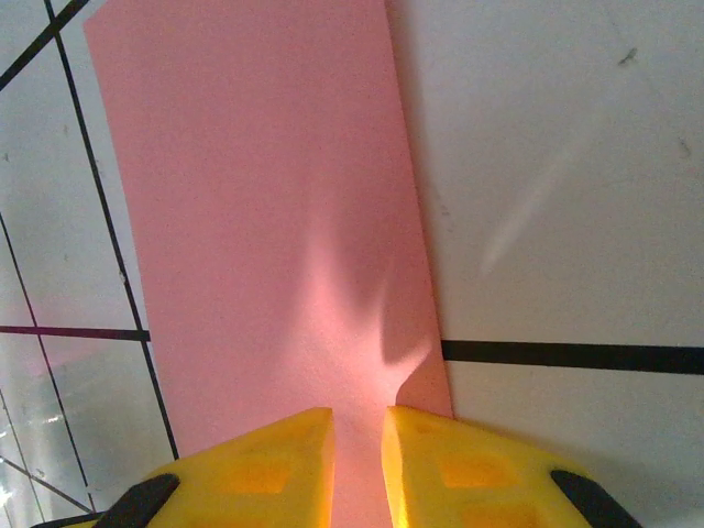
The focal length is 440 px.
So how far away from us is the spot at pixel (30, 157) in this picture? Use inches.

Estimated at 6.5 inches.

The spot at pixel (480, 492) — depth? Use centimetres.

About 5.8 centimetres.

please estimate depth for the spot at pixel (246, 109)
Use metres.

Somewhere near 0.094 metres.

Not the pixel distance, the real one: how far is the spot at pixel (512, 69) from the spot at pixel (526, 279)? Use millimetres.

It comes to 32 millimetres.

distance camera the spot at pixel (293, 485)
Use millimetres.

I'd say 61 millimetres.

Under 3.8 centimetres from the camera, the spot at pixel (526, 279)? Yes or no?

No.

